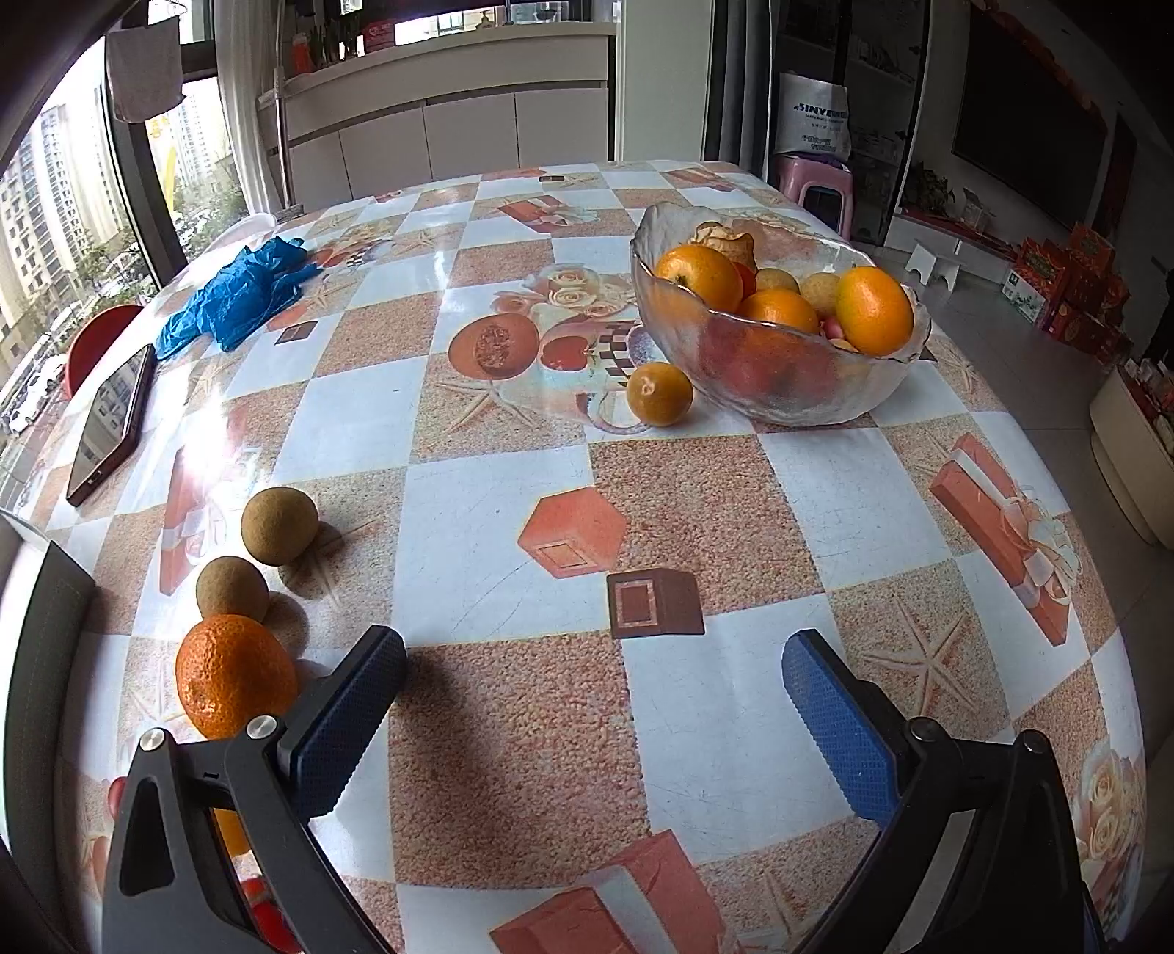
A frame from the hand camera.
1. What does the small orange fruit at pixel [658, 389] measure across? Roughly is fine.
1 in
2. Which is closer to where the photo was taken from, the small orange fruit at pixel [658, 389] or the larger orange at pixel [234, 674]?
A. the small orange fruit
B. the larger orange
B
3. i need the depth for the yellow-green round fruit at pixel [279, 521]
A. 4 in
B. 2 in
A
